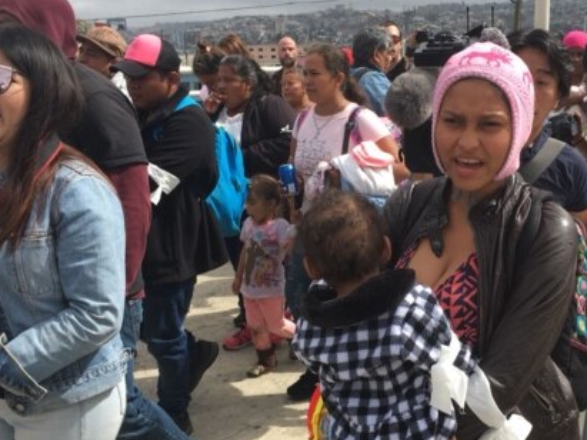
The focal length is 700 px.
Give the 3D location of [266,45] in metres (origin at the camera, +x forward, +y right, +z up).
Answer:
(23.19, -0.85, 5.68)

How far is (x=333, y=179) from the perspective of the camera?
3850 mm

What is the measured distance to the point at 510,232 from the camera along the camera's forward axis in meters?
1.62

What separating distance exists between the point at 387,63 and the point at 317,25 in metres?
34.5

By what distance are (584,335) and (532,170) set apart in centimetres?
69

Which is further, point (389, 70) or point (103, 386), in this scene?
point (389, 70)

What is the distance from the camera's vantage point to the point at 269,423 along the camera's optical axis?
403 centimetres

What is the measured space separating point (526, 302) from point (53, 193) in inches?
50.4

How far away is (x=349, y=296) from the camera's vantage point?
1571mm

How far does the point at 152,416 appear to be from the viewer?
2.89 m

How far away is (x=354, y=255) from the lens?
1663 millimetres

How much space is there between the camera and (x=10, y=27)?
2058 mm

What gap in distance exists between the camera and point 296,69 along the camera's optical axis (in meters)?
5.46

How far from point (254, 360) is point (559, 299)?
140 inches

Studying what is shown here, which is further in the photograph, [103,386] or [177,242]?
[177,242]

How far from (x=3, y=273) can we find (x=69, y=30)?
1.08 metres

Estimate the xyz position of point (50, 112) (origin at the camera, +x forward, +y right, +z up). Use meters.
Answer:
(2.03, -0.67, 0.30)

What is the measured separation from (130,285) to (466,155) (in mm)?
1735

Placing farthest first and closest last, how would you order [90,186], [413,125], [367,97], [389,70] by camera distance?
[389,70] → [367,97] → [413,125] → [90,186]

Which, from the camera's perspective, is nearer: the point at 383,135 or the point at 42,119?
the point at 42,119

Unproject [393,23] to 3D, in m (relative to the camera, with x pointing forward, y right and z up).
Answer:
(8.75, 1.25, 2.44)

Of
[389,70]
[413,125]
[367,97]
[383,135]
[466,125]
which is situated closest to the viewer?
[466,125]

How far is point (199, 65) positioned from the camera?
6371 mm
